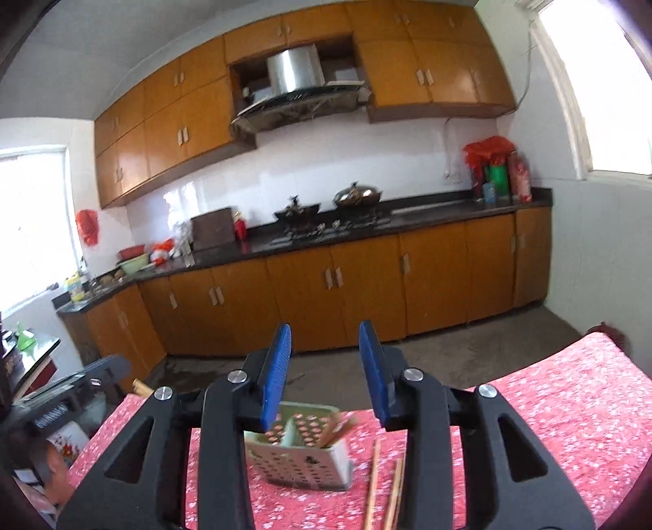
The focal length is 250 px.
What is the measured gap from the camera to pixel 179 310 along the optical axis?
1552 mm

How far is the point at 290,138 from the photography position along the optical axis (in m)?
1.705

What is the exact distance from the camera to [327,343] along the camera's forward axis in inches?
59.81

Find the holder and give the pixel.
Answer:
(302, 453)

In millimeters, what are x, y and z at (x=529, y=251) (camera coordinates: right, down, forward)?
(1298, -87, 1216)

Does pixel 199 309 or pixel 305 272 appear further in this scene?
pixel 199 309

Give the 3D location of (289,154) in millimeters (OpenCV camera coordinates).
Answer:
(-269, -821, 1739)

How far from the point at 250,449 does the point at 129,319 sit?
1798 mm

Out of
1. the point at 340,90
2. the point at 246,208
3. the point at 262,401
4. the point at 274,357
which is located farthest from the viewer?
the point at 246,208

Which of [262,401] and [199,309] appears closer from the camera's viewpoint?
[262,401]

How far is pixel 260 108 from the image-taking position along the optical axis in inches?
49.64

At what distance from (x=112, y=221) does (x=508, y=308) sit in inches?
135.20

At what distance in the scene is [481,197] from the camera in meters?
1.558

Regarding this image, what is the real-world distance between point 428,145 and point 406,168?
0.264 metres

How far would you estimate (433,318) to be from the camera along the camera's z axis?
141.4cm

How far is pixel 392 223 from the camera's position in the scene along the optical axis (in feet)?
4.383

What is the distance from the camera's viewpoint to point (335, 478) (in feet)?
0.746

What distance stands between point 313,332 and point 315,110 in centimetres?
143.4
